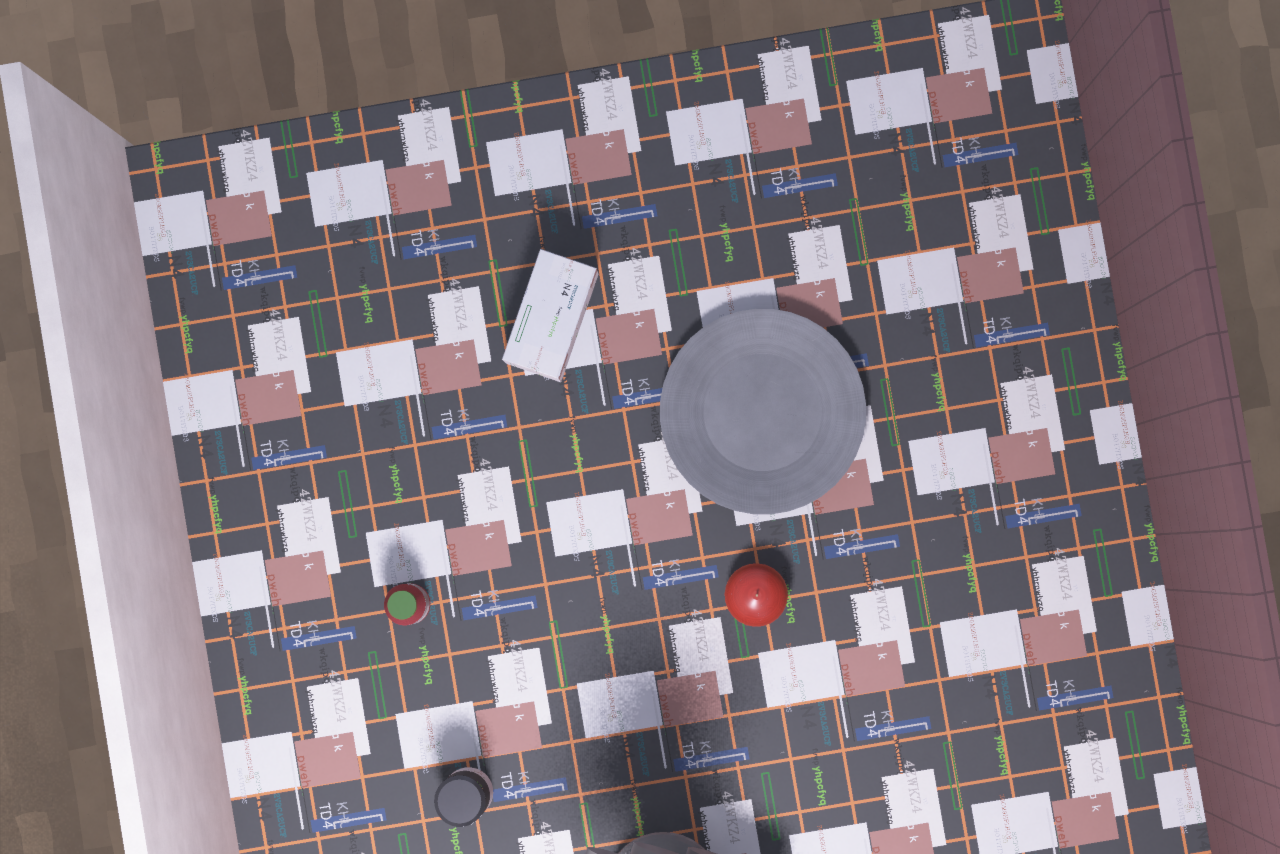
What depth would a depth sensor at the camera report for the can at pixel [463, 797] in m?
3.26 m
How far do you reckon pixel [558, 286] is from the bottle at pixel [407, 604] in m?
0.37 m
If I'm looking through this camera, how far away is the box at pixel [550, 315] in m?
3.34 m
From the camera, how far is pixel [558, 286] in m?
3.34 m
